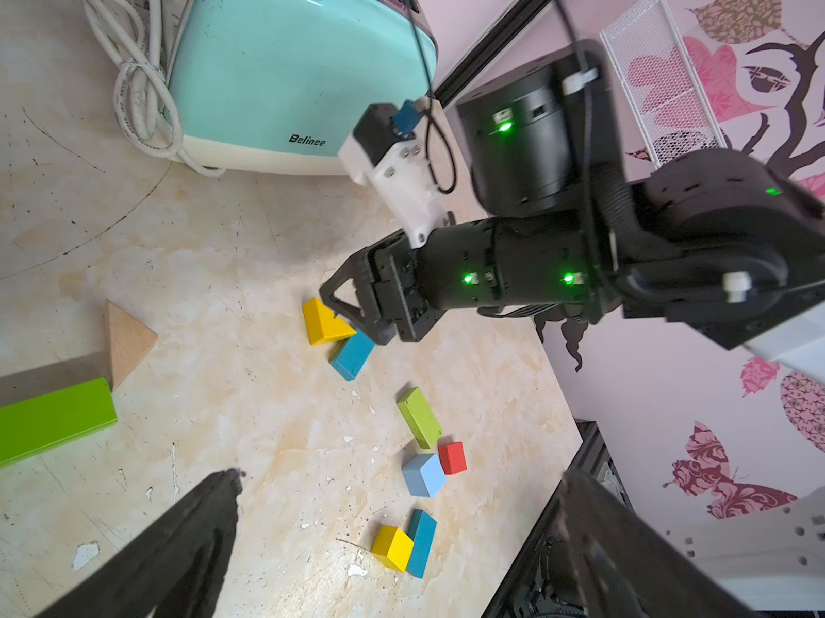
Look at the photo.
Lateral offset, tool tip to the green block @ (20,430)?
Answer: Left 0.21 metres
Determine the vertical component, in the gripper camera image, of the yellow block @ (395,546)'s offset from the gripper's pointing line.
Answer: Down 0.25 metres
By how much should the gripper move forward to bring its tips level with the yellow block @ (395,546)?
Answer: 0.12 metres
